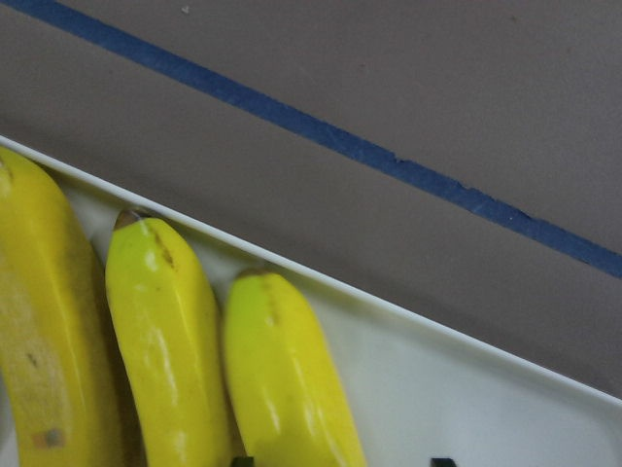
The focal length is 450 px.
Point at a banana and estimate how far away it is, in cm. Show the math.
Location: (294, 418)
Opposite edges: (229, 390), (332, 360)
Size in the image = √((332 − 229)² + (390 − 360)²) = 107 px
Physical size ≈ 3.7 cm
Distance from the camera = focal length × physical size ÷ size in the image = 450 × 3.7 ÷ 107 = 15.6 cm
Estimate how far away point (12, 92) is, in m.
0.184
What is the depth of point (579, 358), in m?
0.201
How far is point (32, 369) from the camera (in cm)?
15.1
